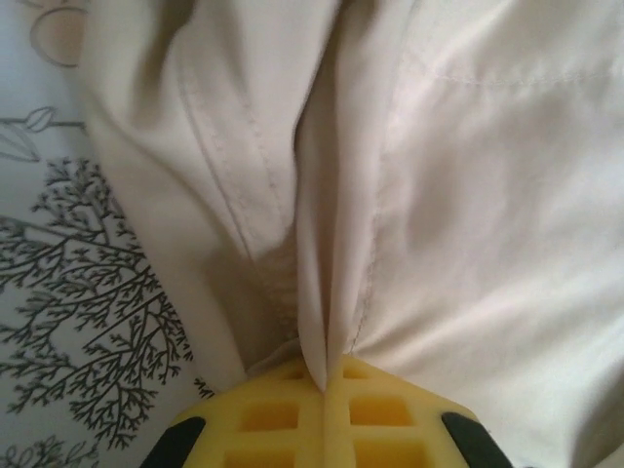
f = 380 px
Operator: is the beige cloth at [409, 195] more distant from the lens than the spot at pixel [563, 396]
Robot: No.
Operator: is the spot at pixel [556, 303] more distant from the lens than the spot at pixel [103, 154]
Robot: Yes.
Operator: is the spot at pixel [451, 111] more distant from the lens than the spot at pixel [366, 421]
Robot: Yes.
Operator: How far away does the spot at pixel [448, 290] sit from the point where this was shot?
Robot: About 102 millimeters.
